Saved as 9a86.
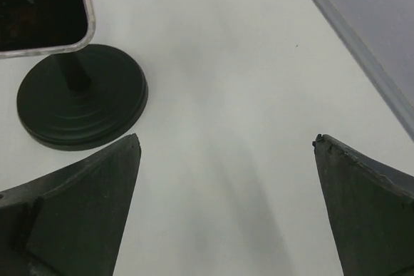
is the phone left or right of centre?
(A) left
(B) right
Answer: A
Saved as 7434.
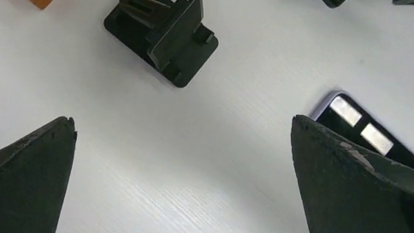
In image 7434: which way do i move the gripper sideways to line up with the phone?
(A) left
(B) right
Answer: B
